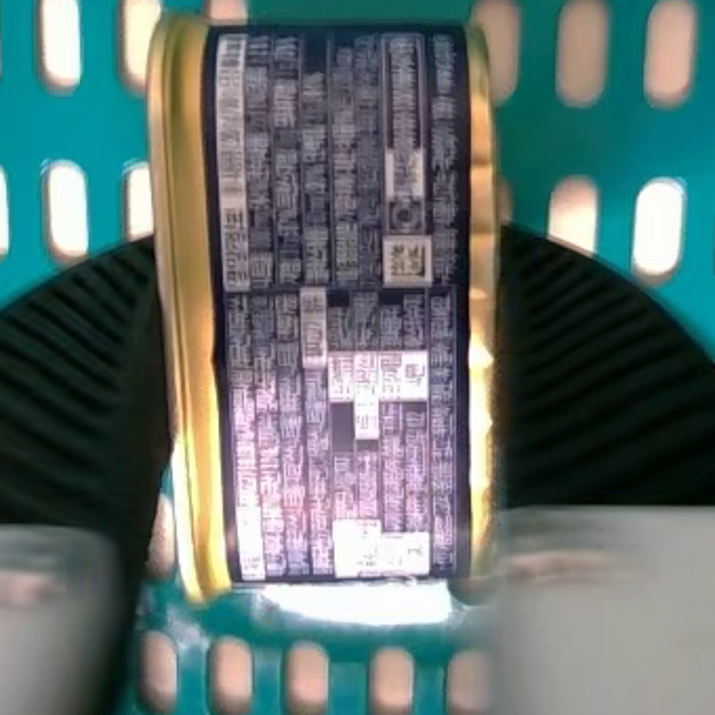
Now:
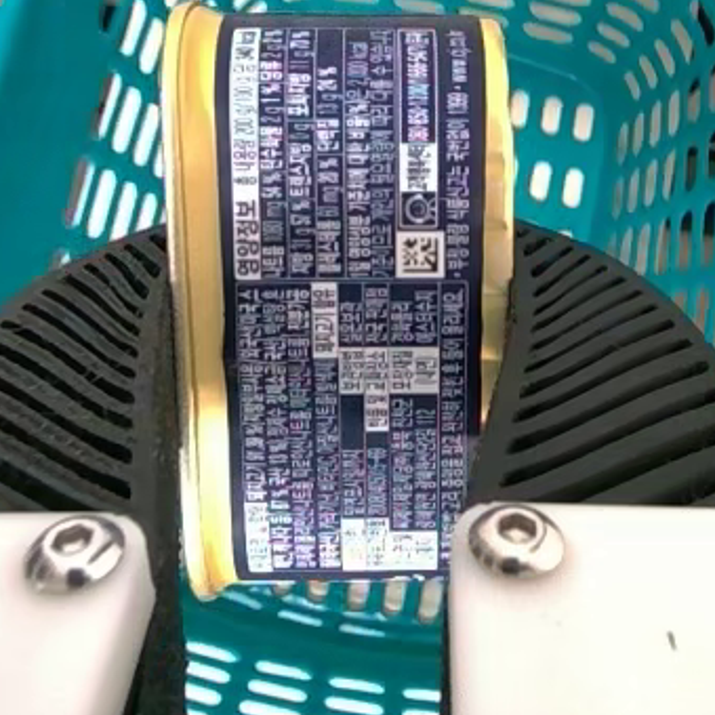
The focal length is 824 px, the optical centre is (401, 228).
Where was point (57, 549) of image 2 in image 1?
on the gripper
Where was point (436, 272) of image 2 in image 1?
moved
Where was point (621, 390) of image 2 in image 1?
on the gripper
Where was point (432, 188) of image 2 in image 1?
moved
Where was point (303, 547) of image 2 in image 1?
moved
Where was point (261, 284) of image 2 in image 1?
moved
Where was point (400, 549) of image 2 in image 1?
moved
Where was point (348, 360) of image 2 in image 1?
moved
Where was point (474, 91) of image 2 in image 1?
moved
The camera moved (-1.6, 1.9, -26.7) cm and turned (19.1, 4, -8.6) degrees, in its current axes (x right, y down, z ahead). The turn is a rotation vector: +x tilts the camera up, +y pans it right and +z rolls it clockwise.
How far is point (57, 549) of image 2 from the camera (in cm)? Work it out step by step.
Same point in image 1: it moves with the camera, so can't triangulate
Estimated depth ≈ 6.7 cm
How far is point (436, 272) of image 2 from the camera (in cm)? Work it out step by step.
Same point in image 1: it moved, so can't triangulate
Estimated depth ≈ 11.7 cm
